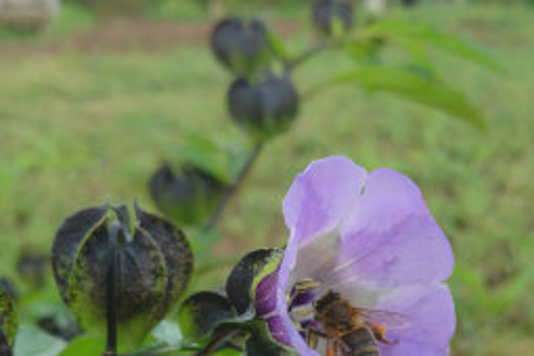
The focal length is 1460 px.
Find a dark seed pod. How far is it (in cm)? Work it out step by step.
Location: (120, 269)
Opposite edges: (57, 231), (172, 302)
Size in pixels = √((172 - 57)² + (302 - 231)²) = 135 px
Physical size ≈ 2.0 cm
Distance = focal length · physical size / size in pixels = 1460 · 2.0 / 135 = 21.6 cm
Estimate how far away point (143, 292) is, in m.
0.217
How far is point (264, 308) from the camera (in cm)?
20.2
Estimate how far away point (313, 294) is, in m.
0.224
